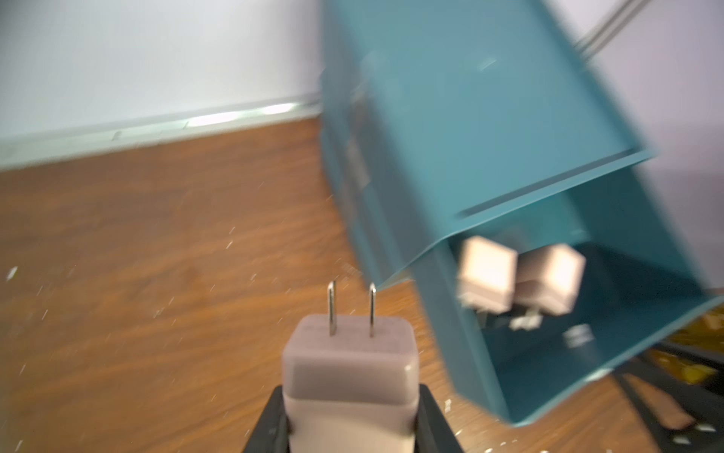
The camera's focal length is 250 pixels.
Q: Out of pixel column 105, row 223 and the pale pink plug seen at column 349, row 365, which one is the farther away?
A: Pixel column 105, row 223
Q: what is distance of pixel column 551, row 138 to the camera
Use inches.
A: Around 7.0 inches
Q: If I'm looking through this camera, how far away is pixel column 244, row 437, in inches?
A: Around 11.3 inches
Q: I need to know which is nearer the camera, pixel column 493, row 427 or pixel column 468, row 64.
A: Pixel column 468, row 64
